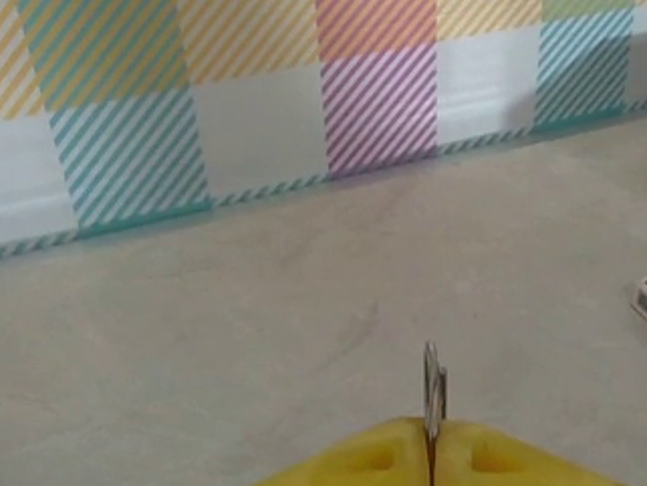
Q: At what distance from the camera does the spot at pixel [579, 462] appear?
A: approx. 36.6 cm
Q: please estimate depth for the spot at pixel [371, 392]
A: approx. 41.0 cm
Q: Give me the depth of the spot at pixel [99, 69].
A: approx. 49.7 cm
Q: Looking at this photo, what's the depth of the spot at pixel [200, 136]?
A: approx. 54.3 cm
